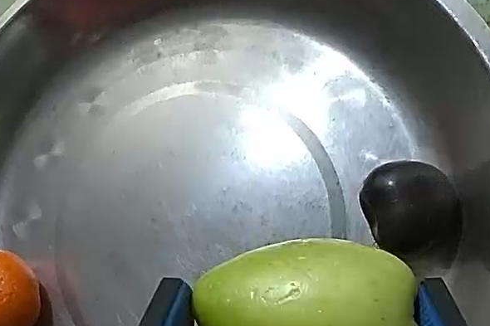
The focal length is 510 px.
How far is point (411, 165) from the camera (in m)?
0.150
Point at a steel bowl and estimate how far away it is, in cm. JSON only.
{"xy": [196, 93], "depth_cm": 19.2}
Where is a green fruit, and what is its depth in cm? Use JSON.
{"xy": [311, 317], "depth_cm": 10.3}
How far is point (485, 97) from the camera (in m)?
0.143
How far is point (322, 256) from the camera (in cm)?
11.2
